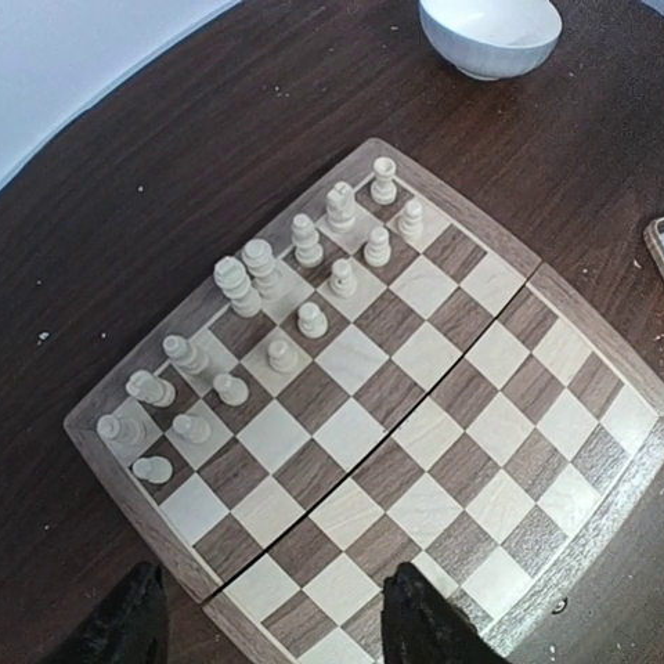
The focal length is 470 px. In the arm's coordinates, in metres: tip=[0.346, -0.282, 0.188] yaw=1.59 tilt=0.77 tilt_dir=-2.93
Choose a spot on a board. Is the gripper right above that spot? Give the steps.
Board: pixel (446, 435)
Where the gripper would land: (325, 534)
Gap right in the picture ≈ 0.067 m
Gap up in the picture ≈ 0.051 m
Picture right, in the arm's axes = (cos(yaw), sin(yaw)) = (cos(1.59), sin(1.59)) = (-0.019, 1.000)
Picture up, in the arm's axes = (-sin(yaw), cos(yaw)) = (-1.000, -0.019)
Move = gap right * picture right + gap up * picture up = 0.067 * (-0.019, 1.000) + 0.051 * (-1.000, -0.019) = (-0.052, 0.066) m
Target = tip + move = (0.346, -0.282) + (-0.052, 0.066) = (0.294, -0.216) m
Distance to move = sqrt((-0.052)^2 + 0.066^2) = 0.084 m
Lined up (within 0.02 m)? 0.084 >= 0.02, so no
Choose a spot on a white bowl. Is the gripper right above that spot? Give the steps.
White bowl: pixel (480, 31)
Where the gripper would land: (325, 534)
Gap right in the picture ≈ 0.159 m
Gap up in the picture ≈ 0.384 m
Picture right, in the arm's axes = (cos(yaw), sin(yaw)) = (cos(1.59), sin(1.59)) = (-0.019, 1.000)
Picture up, in the arm's axes = (-sin(yaw), cos(yaw)) = (-1.000, -0.019)
Move = gap right * picture right + gap up * picture up = 0.159 * (-0.019, 1.000) + 0.384 * (-1.000, -0.019) = (-0.387, 0.152) m
Target = tip + move = (0.346, -0.282) + (-0.387, 0.152) = (-0.041, -0.130) m
Distance to move = sqrt((-0.387)^2 + 0.152^2) = 0.416 m
Lined up (within 0.02 m)? 0.416 >= 0.02, so no
